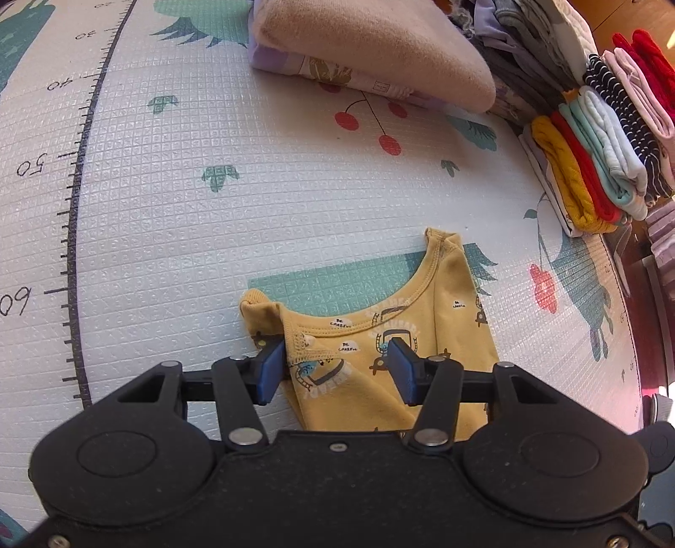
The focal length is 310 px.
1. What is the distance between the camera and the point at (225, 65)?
23.4 centimetres
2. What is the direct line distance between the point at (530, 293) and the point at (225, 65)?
38.0 centimetres
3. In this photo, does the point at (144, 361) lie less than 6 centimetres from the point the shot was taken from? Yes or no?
no
